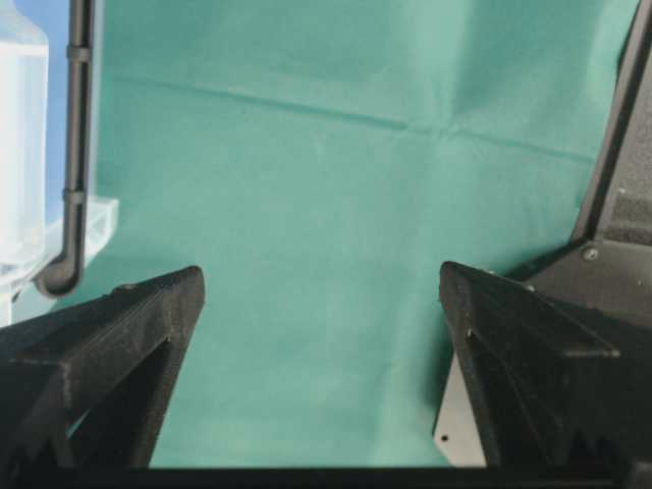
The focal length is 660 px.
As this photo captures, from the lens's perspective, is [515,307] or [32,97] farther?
[32,97]

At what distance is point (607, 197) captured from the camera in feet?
1.278

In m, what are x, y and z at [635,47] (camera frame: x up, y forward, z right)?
(0.113, 0.360, 0.171)

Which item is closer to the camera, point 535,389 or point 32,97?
point 535,389

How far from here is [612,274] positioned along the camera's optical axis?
372 millimetres

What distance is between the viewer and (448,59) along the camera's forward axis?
0.366 meters

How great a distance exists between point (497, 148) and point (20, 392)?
1.109 ft

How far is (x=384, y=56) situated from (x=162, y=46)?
0.402 feet

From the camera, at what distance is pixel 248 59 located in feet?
1.204

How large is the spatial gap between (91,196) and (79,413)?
311 mm

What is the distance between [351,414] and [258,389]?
0.212ft

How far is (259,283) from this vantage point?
412 mm

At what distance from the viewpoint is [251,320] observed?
42.1cm

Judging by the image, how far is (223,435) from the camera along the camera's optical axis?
449 millimetres

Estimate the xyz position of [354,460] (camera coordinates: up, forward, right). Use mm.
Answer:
(-142, 454, 22)

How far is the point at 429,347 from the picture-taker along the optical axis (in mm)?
425

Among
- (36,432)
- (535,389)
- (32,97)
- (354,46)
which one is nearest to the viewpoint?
(36,432)

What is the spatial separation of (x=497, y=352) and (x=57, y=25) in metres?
0.222

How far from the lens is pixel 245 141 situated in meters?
0.382

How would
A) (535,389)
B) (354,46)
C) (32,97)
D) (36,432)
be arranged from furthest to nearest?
(354,46) → (32,97) → (535,389) → (36,432)

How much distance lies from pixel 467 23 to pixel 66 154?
21.9 centimetres

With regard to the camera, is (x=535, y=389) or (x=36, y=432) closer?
(x=36, y=432)

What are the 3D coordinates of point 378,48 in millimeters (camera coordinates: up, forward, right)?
(113, 364, 31)
